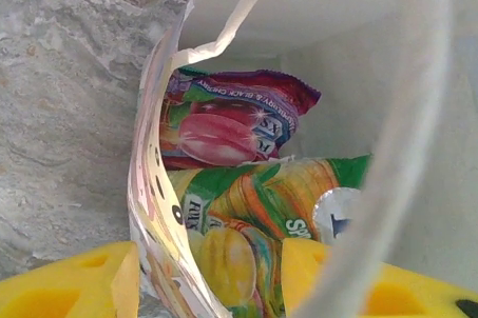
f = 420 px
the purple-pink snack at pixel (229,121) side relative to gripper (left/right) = right
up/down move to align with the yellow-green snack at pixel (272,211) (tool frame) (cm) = down 7
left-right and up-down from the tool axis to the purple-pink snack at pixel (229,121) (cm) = right 1; down 5
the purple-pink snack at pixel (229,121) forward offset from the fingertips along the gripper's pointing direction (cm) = 16
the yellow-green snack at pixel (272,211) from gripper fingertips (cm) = 13
